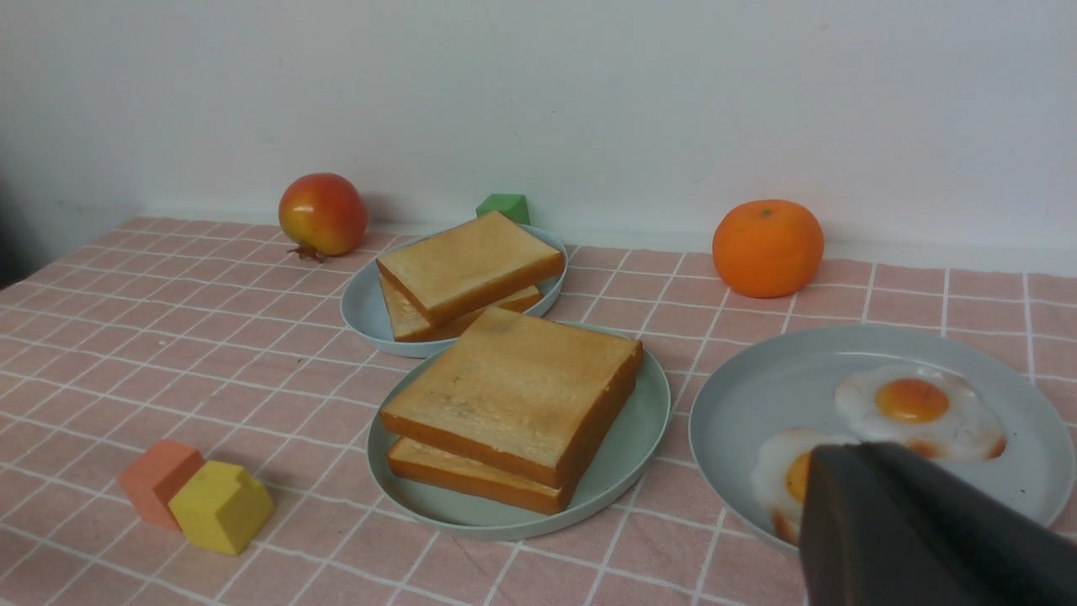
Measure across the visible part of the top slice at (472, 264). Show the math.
Physical size ≈ 11.6 cm
Edges: (401, 293), (539, 239)
Size in pixels = √((539 − 401)² + (293 − 239)²) = 148 px
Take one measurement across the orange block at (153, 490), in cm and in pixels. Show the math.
Physical size ≈ 4.9 cm
Edges: (143, 520), (172, 440)
Size in pixels = √((172 − 143)² + (520 − 440)²) = 85 px
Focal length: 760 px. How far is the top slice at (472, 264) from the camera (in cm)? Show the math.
Depth = focal length × physical size / size in pixels = 760 × 11.6 / 148 = 59.6 cm
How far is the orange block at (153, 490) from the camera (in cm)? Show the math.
Depth = focal length × physical size / size in pixels = 760 × 4.9 / 85 = 43.8 cm
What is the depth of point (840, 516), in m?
0.091
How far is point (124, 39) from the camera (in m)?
0.778
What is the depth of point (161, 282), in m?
0.752
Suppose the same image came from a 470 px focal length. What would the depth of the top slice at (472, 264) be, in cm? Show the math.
Depth = focal length × physical size / size in pixels = 470 × 11.6 / 148 = 36.8 cm
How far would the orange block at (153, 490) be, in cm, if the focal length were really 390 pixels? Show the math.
Depth = focal length × physical size / size in pixels = 390 × 4.9 / 85 = 22.5 cm
